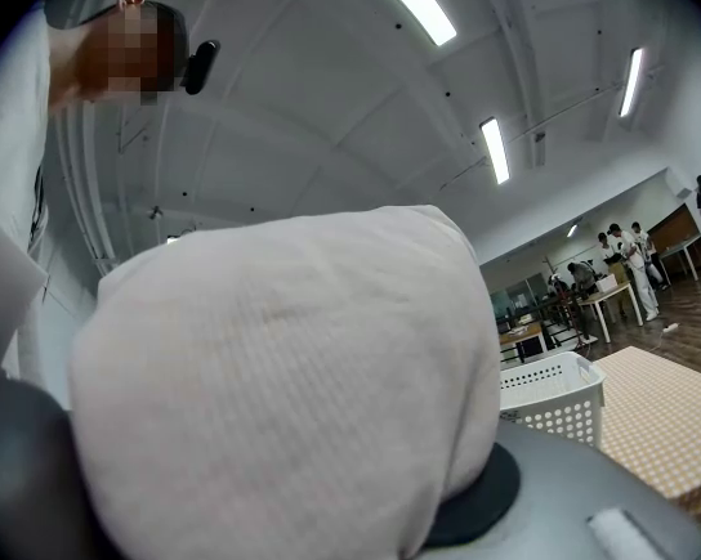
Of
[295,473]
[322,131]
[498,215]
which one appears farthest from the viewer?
[498,215]

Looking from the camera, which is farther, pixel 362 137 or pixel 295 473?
pixel 362 137

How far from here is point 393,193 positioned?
3276 mm

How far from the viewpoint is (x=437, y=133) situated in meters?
2.249

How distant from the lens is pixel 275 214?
307.9 centimetres

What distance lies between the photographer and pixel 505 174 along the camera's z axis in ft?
6.340

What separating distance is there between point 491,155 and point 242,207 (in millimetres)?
3388

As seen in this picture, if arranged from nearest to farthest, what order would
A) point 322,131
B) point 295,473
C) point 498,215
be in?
point 295,473 < point 322,131 < point 498,215

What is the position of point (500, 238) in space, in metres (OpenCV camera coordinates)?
(2.697, -0.813, 2.940)

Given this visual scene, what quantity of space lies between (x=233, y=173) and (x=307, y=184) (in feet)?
3.374

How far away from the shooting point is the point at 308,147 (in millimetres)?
2256

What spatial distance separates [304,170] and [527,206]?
3.740 metres

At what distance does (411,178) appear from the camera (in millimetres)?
3011

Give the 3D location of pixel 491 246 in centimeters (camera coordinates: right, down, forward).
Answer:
(257.5, -67.4, 305.6)

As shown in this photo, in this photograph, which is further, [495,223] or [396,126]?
[495,223]

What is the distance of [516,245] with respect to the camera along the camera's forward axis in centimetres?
273.5

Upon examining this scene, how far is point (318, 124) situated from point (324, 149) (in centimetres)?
35.7

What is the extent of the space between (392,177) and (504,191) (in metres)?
2.184

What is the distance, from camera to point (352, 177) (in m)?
2.815

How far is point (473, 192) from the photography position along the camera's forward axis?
10.944 feet

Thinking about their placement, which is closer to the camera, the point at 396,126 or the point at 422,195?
the point at 396,126

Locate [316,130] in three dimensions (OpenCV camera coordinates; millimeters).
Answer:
(-436, -1823, 2085)

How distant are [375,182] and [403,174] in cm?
48.3
